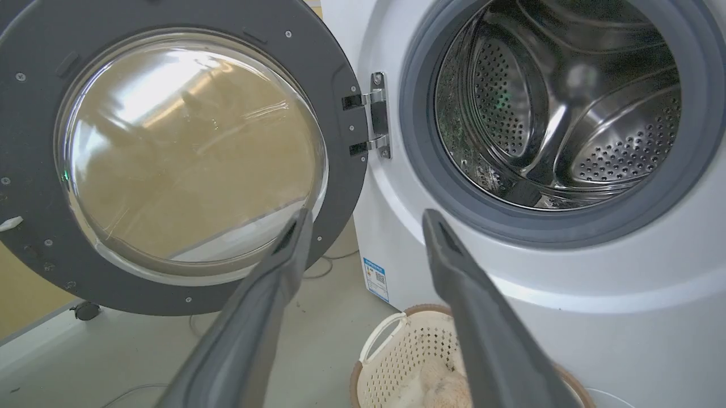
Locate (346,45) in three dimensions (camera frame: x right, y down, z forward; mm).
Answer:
(-25, -248, 435)

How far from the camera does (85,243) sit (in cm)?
31.5

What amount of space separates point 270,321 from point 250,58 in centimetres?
34.5

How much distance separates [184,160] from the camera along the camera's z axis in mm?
333

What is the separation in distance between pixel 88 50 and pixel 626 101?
820 mm

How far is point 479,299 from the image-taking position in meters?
0.072

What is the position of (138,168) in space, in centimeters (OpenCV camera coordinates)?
(-25.8, -4.0, 31.4)

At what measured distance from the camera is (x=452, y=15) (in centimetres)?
32.4

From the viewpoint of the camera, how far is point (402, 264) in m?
0.569

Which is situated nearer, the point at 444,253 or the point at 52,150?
the point at 444,253

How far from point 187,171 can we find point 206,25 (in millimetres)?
169

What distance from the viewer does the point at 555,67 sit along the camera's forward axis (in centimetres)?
57.1

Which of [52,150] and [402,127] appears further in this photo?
[402,127]

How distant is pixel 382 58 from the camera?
419 millimetres

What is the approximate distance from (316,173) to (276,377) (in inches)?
18.25

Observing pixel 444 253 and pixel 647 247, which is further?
pixel 647 247

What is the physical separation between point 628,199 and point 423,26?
0.307 meters

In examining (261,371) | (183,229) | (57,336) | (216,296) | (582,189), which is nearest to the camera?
(261,371)

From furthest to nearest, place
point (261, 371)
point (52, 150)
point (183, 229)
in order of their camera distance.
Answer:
point (183, 229) → point (52, 150) → point (261, 371)

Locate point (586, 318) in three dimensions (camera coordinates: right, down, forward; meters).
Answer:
(0.280, 0.145, 0.336)

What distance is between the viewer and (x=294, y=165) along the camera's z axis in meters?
0.394

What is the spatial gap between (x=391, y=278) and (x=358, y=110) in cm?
37.4

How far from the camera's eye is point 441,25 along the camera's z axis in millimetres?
336
